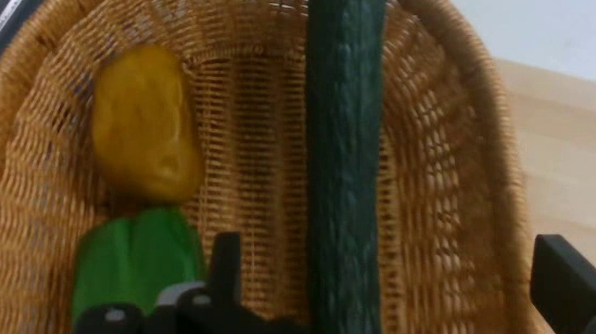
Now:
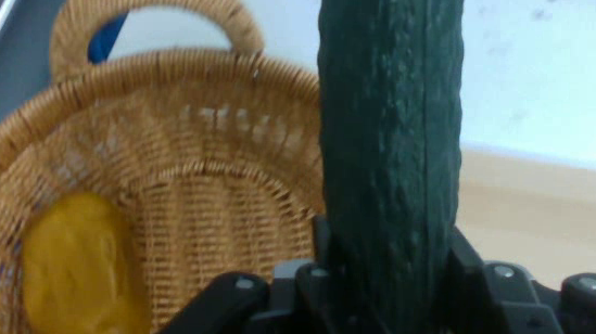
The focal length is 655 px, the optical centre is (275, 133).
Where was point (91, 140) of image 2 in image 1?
[163, 7]
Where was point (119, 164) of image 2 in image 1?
[185, 36]
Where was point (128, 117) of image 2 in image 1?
out of view
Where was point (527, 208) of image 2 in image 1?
[569, 121]
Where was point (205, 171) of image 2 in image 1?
[265, 54]
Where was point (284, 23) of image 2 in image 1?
out of view
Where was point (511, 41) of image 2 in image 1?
out of view
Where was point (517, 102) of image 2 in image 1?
[569, 26]
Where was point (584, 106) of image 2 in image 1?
out of view
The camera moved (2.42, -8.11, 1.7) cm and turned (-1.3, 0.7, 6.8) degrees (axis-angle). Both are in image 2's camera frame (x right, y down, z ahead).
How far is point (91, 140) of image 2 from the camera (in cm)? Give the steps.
Match in image 1: (163, 7)
Lens distortion: small
With the camera's turn undone = (163, 7) rotated by (1.3, -0.7, -6.8) degrees = (139, 6)
Disparity in y = 6 - 140 = -134 px
Pixels from centre = 6 - 133 = -127 px
Depth = (focal length * move down - pixels from centre * move ahead) / disparity = (655 * (-8.11) - (-127) * 1.7) / (-134) = (-5312.05 - (-215.9)) / (-134) = -5096.15 / (-134) = 38.0 cm
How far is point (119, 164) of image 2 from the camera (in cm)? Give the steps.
Match in image 1: (185, 36)
Lens distortion: small
With the camera's turn undone = (185, 36) rotated by (1.3, -0.7, -6.8) degrees = (165, 32)
Disparity in y = 32 - 164 = -132 px
Pixels from centre = 32 - 133 = -101 px
Depth = (focal length * move down - pixels from centre * move ahead) / disparity = (655 * (-8.11) - (-101) * 1.7) / (-132) = (-5312.05 - (-171.7)) / (-132) = -5140.35 / (-132) = 38.9 cm
